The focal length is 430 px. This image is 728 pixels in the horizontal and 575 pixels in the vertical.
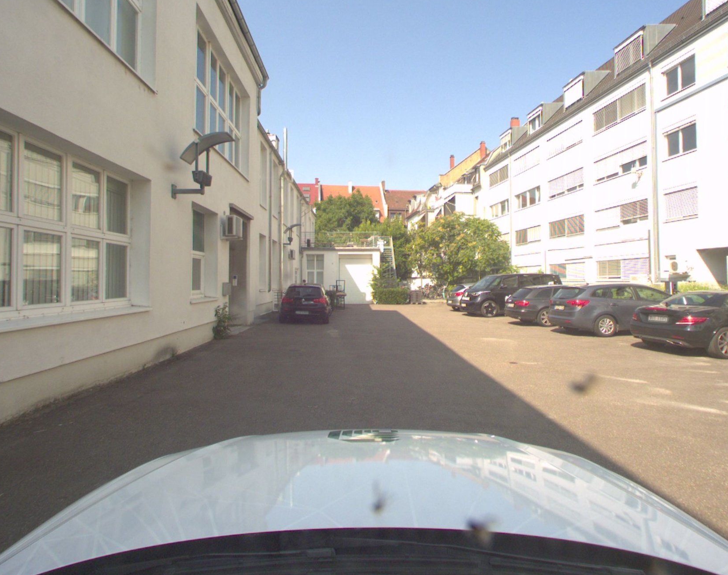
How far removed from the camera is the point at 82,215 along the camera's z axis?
20.5 ft

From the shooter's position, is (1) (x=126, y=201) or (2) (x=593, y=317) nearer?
(1) (x=126, y=201)

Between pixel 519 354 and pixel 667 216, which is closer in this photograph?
pixel 519 354

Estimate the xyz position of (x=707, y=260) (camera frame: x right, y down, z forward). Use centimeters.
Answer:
(1571, -126, 1984)

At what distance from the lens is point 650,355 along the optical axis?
8.83m

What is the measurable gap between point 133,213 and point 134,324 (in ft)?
6.21

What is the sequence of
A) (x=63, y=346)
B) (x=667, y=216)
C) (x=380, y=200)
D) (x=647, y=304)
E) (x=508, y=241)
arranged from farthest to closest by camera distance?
(x=380, y=200)
(x=508, y=241)
(x=667, y=216)
(x=647, y=304)
(x=63, y=346)

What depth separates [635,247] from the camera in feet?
77.2

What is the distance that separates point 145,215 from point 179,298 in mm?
1843

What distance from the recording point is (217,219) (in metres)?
10.7

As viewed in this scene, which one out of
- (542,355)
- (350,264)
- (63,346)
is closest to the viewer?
(63,346)

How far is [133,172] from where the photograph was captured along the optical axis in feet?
21.6

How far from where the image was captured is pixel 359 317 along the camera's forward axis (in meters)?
17.5

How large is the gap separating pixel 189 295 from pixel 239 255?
5135 millimetres

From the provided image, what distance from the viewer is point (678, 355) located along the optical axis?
882 cm

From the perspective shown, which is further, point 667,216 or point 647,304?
point 667,216

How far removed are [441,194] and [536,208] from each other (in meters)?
24.5

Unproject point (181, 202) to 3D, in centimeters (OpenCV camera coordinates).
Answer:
(-365, -167, 839)

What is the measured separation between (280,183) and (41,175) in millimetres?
17159

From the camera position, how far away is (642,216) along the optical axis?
2321 cm

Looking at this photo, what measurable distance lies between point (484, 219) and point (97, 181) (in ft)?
114

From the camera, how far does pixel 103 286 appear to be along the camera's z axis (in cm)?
637

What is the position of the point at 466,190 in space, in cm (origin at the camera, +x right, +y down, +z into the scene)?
(1082, -1022, 4536)
